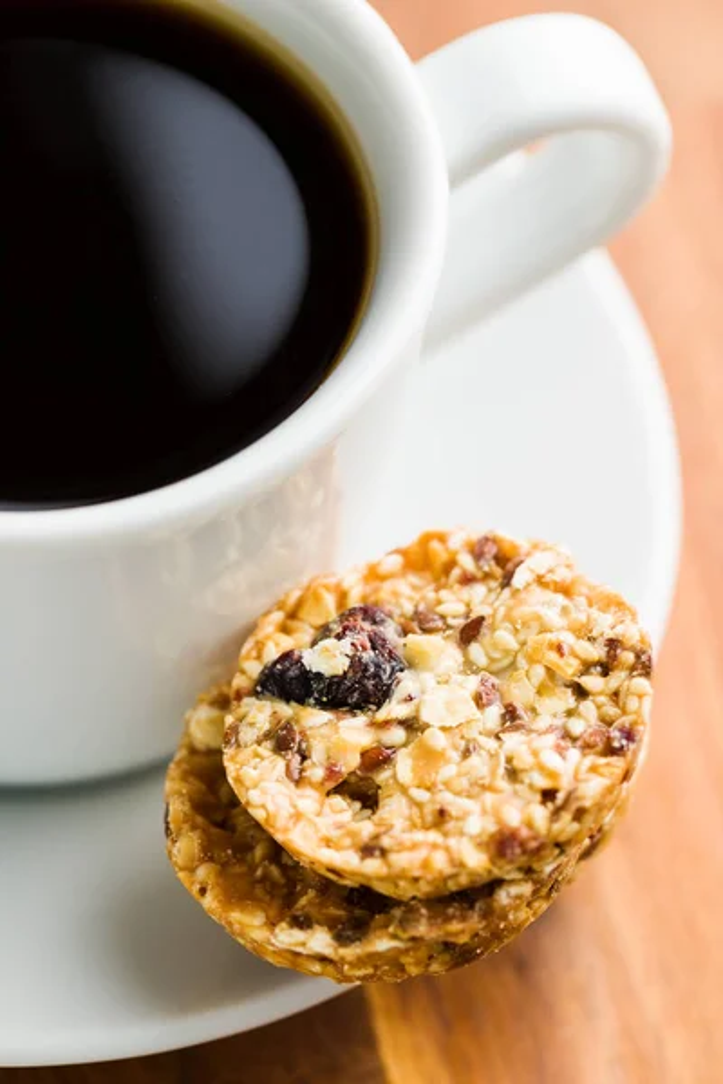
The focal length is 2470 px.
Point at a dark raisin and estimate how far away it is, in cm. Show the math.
Position in the image: (358, 672)
Edge pixels: (259, 694), (398, 642)
Size in pixels = √((398 - 259)² + (694 - 642)²) = 148 px
Physical size ≈ 1.7 cm
Distance = focal length × physical size / size in pixels = 2470 × 1.7 / 148 = 28.4 cm
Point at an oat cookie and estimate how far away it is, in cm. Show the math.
Position in the image: (441, 714)
Edge pixels: (228, 768), (647, 660)
Size in pixels = √((647 - 228)² + (768 - 660)²) = 433 px
Physical size ≈ 4.9 cm
Distance = focal length × physical size / size in pixels = 2470 × 4.9 / 433 = 28.0 cm
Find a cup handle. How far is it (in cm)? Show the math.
Position in the image: (552, 177)
Edge pixels: (432, 344), (588, 18)
Size in pixels = √((588 - 432)² + (344 - 18)²) = 361 px
Physical size ≈ 4.4 cm
Distance = focal length × physical size / size in pixels = 2470 × 4.4 / 361 = 30.1 cm
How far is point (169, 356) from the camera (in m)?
0.297
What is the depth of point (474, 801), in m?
0.273
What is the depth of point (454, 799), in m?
0.274
